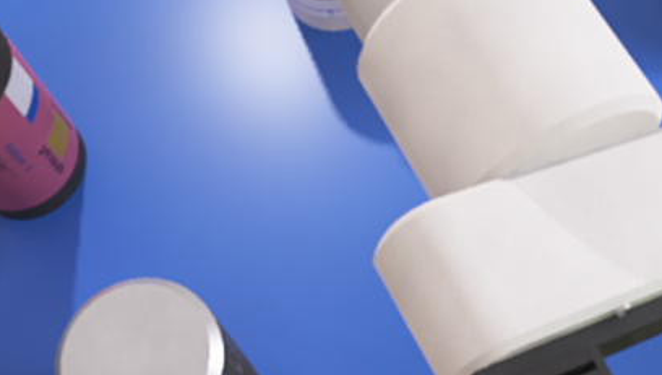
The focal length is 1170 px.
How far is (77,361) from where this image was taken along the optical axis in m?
0.50

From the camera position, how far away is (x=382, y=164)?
2.081 feet

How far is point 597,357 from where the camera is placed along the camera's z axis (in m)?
0.28

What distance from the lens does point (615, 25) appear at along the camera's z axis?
648 mm

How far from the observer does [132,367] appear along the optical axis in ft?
1.61
